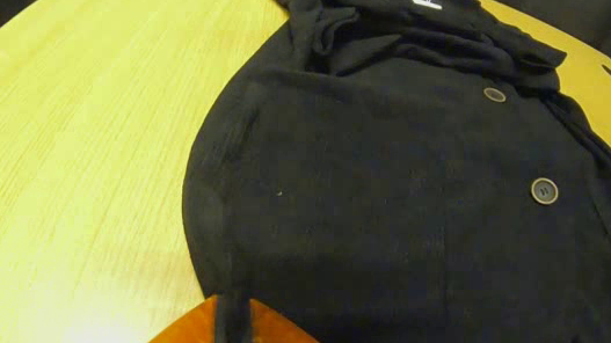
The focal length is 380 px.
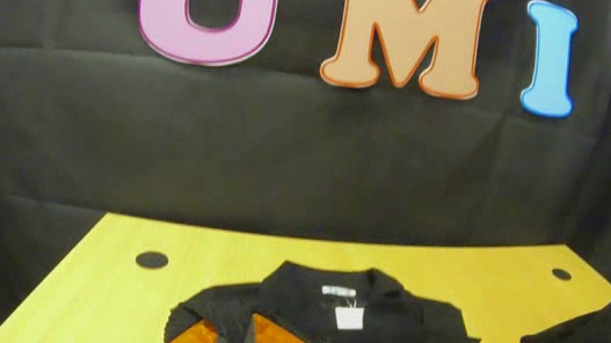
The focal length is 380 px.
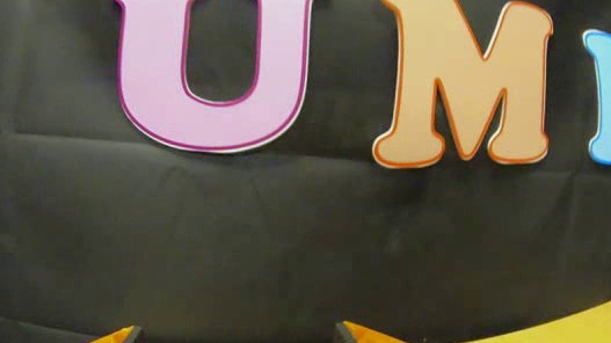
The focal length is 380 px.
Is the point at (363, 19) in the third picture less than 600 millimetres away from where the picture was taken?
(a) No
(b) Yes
b
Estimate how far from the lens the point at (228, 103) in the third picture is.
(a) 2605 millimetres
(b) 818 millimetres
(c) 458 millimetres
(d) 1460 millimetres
c
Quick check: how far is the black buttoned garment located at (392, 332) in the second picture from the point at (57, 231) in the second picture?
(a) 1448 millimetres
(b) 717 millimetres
b
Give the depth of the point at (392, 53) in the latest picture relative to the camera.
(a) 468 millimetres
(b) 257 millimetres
a
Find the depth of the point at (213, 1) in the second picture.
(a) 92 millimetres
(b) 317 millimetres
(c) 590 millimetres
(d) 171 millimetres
c
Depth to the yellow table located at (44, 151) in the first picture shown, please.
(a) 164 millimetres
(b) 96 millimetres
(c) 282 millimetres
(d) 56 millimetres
a
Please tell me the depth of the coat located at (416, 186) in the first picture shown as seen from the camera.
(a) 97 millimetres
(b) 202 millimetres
b
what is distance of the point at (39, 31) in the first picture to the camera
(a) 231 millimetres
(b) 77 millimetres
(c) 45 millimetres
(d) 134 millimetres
a
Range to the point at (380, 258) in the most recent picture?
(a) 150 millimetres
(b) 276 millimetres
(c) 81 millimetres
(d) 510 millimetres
d
